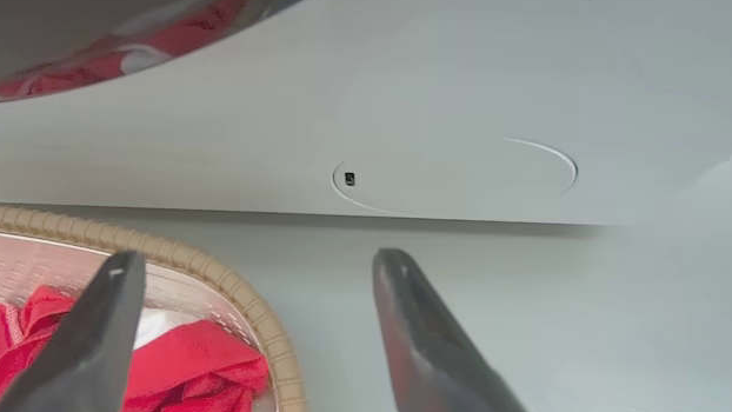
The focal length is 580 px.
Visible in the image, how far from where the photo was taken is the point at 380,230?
0.354 m

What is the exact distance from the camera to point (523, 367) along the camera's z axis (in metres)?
0.318

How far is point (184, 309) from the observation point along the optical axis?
25.1 centimetres

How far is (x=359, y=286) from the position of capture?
0.343 metres

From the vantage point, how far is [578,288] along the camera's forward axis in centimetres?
33.1

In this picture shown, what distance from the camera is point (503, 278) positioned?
13.31 inches

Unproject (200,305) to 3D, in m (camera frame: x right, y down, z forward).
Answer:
(-0.071, 0.043, 0.240)

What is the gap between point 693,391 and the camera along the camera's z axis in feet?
1.002

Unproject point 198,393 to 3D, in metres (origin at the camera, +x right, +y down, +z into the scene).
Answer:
(-0.075, 0.084, 0.246)

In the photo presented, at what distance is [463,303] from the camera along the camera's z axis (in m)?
0.336

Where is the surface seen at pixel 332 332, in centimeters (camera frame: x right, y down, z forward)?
(-1.9, 7.3, 33.0)

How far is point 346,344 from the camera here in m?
0.326
